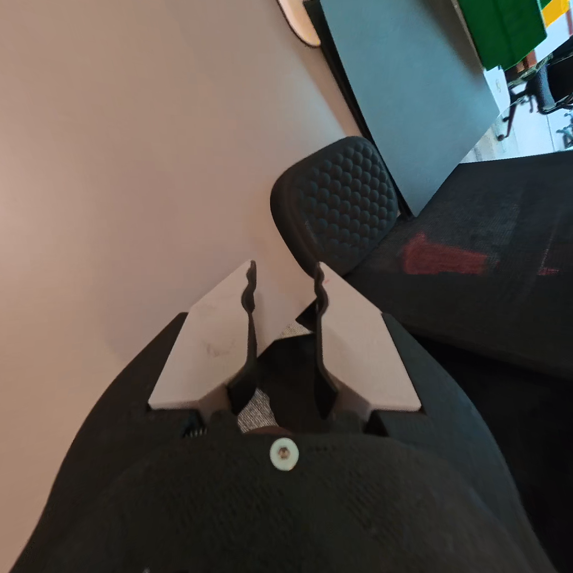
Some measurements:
Operator: What's the camera's distance to the spot at pixel [137, 454]?
A) 3.5 inches
B) 2.1 inches
Robot: B
Operator: whether the spot at pixel [311, 10] is farther from the viewer than the spot at pixel [295, 213]
A) No
B) Yes
Robot: B
Operator: camera to the spot at pixel [425, 104] distance pls
A) 15.0 inches
B) 22.1 inches
Robot: A
Operator: In three-dimensional space, how far apart are the spot at pixel [525, 557] and the spot at pixel [137, 454]?
A) 1.4 inches
B) 6.0 inches
C) 2.9 inches
Robot: C
